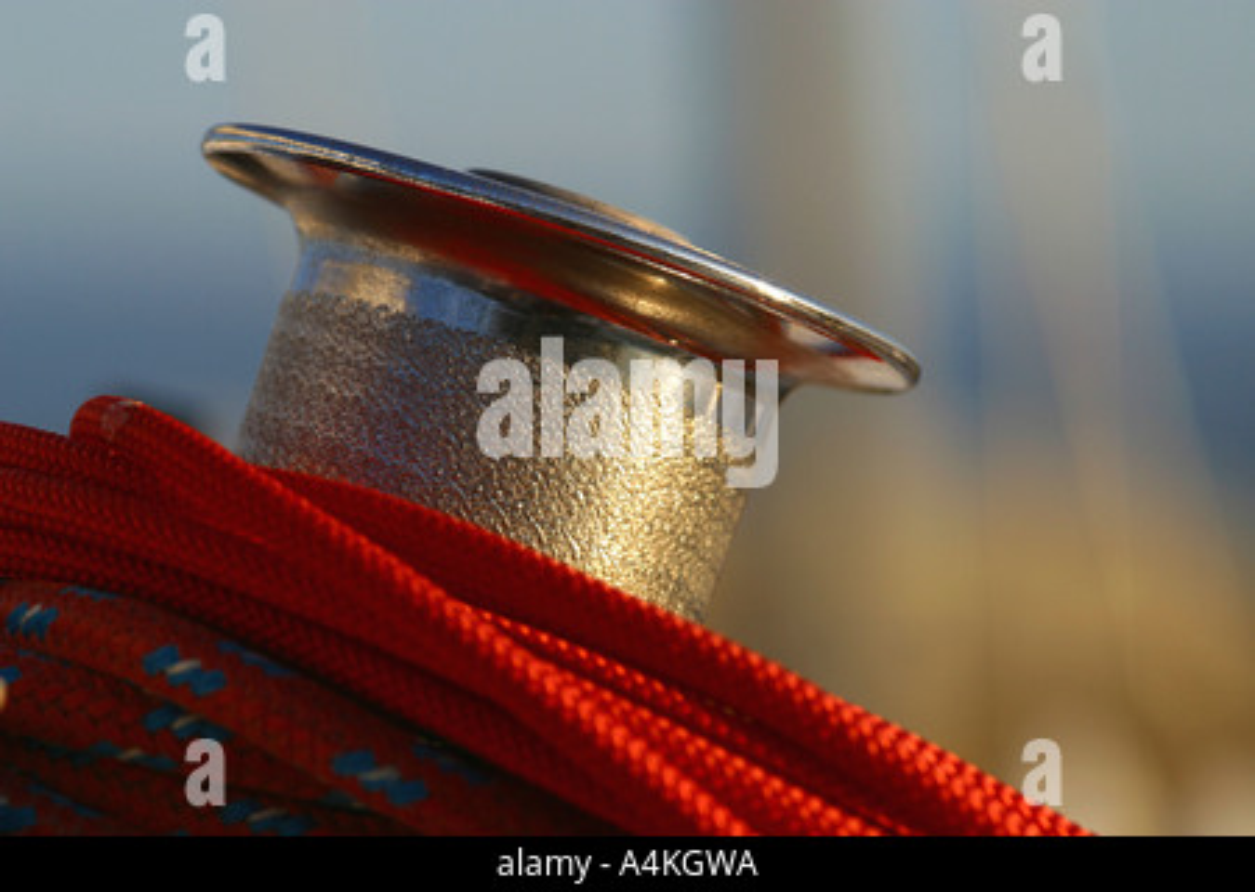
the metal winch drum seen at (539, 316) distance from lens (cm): 33
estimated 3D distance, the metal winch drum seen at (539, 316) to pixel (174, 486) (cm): 7
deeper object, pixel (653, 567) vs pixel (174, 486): pixel (653, 567)
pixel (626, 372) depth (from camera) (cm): 34
